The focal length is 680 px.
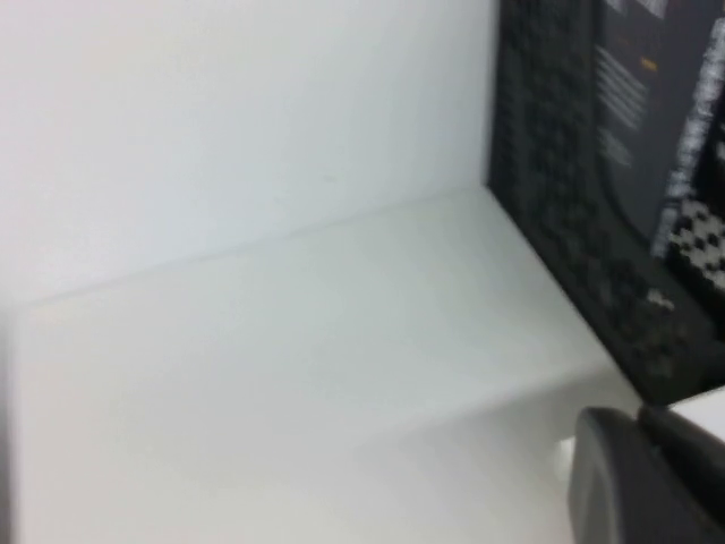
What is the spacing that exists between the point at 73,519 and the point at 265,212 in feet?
0.911

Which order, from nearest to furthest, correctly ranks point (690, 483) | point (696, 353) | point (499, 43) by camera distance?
point (690, 483) → point (696, 353) → point (499, 43)

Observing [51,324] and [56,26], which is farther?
[51,324]

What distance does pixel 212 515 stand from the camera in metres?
0.446

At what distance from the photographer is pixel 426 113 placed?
0.574 meters

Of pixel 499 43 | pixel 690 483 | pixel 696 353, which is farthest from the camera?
pixel 499 43

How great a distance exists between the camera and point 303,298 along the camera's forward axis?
0.578 meters

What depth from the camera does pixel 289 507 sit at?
44.7 cm

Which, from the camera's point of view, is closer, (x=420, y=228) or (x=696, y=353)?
(x=696, y=353)

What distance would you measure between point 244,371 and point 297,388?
0.151ft

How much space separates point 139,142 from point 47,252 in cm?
12.3

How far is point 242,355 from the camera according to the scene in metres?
0.539

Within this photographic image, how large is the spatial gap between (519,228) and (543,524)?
274 mm

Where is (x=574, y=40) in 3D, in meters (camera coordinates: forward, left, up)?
(0.450, -0.141, 0.157)

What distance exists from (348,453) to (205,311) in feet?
0.606

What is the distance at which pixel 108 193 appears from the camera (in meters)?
0.525

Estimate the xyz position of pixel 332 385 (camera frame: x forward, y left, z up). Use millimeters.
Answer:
(513, 19, -79)

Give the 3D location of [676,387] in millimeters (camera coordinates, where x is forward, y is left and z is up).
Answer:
(450, -208, -69)

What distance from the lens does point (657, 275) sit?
0.437 metres

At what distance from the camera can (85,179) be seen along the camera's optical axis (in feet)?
1.673

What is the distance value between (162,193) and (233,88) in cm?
10.4

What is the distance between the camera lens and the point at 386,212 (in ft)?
2.105
